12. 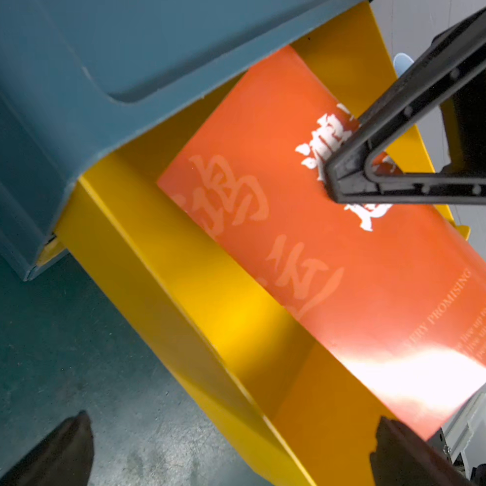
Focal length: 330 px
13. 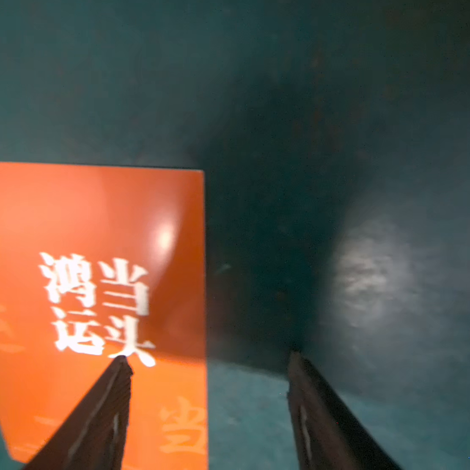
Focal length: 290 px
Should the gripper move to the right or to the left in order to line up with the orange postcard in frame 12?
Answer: right
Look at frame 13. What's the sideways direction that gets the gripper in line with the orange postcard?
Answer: left
